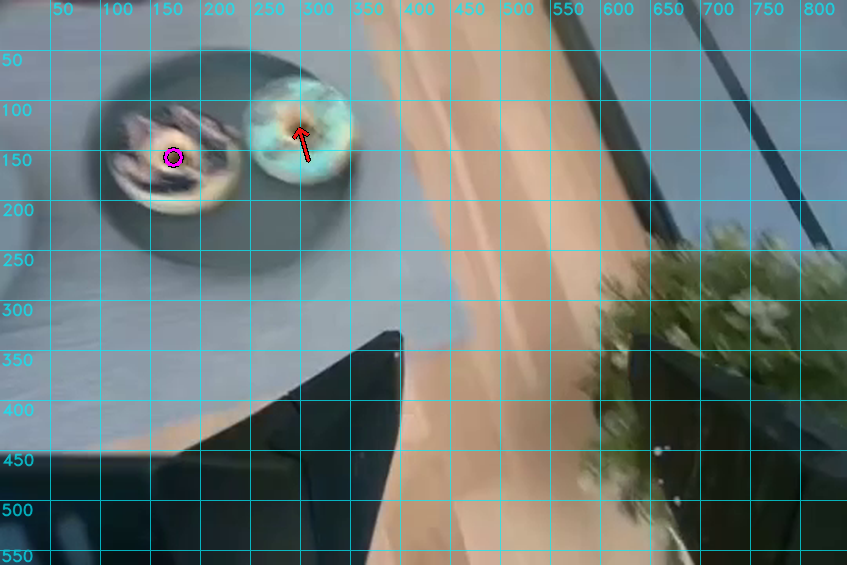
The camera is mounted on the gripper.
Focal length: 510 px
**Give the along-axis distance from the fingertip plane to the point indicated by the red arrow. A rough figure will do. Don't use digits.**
thirty-one centimetres

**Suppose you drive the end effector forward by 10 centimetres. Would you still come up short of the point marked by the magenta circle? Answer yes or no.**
yes

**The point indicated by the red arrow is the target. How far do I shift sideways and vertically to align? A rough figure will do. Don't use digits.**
left: fourteen centimetres / up: three centimetres

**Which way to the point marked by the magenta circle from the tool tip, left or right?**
left

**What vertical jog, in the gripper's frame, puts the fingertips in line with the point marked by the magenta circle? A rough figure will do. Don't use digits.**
up: one centimetre

